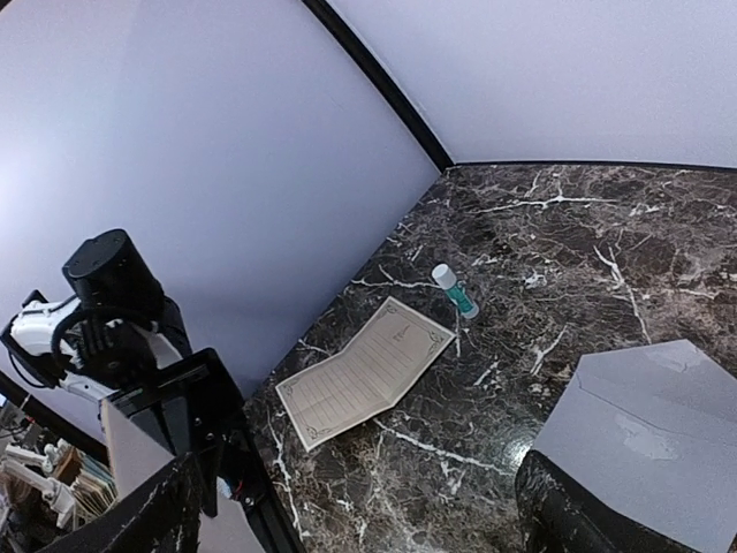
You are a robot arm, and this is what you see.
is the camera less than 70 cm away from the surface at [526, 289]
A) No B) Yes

B

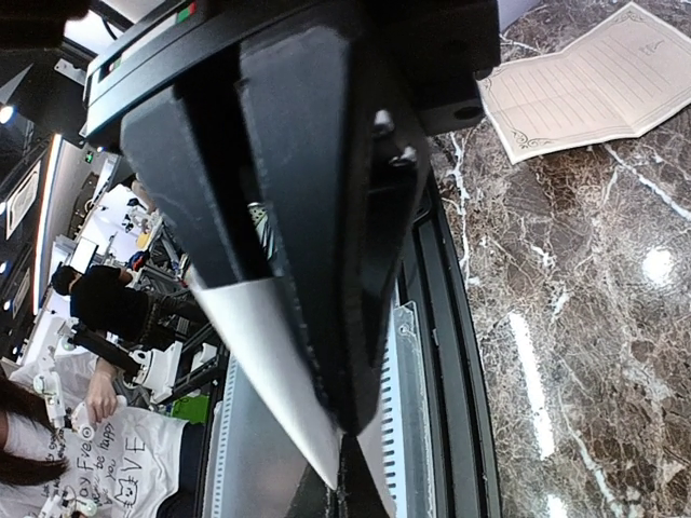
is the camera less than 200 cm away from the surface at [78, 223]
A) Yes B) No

B

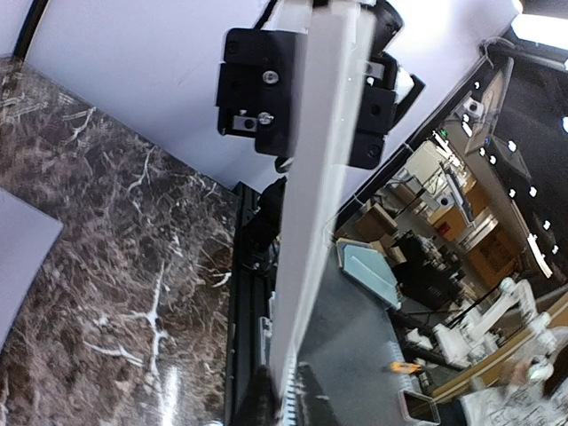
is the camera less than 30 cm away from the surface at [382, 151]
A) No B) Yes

B

